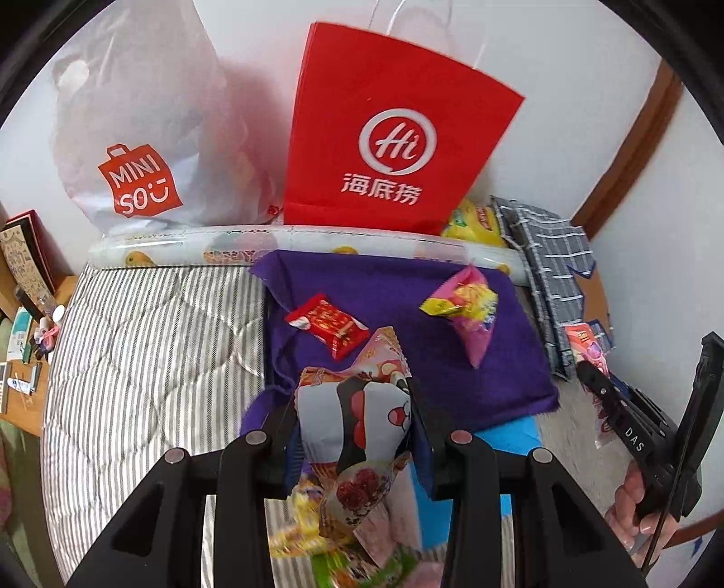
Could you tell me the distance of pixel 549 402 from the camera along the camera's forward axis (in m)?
0.27

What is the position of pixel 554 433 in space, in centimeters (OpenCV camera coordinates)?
(27.1, 16.5, 28.7)

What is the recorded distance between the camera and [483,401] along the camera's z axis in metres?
0.28

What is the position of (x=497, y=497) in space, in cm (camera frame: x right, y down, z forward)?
(3.2, 4.2, 4.8)

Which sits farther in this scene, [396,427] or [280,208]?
[280,208]

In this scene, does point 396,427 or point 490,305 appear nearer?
point 396,427

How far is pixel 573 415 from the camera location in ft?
1.02

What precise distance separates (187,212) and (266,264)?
113mm

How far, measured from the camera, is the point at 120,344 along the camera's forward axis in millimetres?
215

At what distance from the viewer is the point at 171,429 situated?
0.19 meters

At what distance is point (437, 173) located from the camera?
0.965 ft

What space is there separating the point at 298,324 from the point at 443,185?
241 mm

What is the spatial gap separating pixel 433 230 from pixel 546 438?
331 millimetres

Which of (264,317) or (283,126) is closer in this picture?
(264,317)

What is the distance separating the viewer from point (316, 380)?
99 mm

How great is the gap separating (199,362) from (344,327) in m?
0.15

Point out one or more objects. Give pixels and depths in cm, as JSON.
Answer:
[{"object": "roll", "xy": [290, 240], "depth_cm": 28.6}]

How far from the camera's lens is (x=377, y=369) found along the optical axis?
11.8 cm
